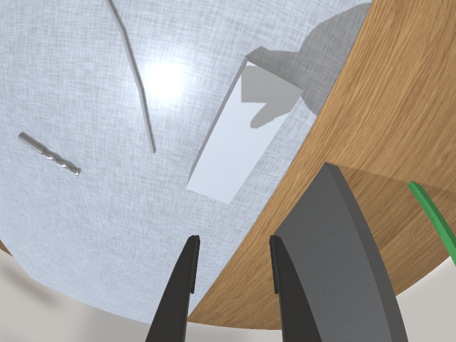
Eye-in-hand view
Depth to the point at <20, 87>, please. (Unit: cm) Roughly is fine. Leave out the unit.
16
How far must I translate sideways so my jaws align with the drill bit seen at <47, 154> (cm)? Roughly is fine. Leave out the unit. Use signs: + is right.
-22
What left-right shift would put the TCP in line with the point at <20, 87> (cm)? Roughly is fine. Leave out the unit. Count right as positive.
-23
Let me know if the point at <321, 65> or the block seen at <242, 129> is nearer to the fingertips.
block seen at <242, 129>
Depth to the drill bit seen at <47, 154>, please. (Unit: cm) Roughly is fine. Leave out the unit.
20
In the approach direction, what's the distance between the fingertips and the point at <222, 16> (cm)? Roughly is fine. Leave out the unit.
11
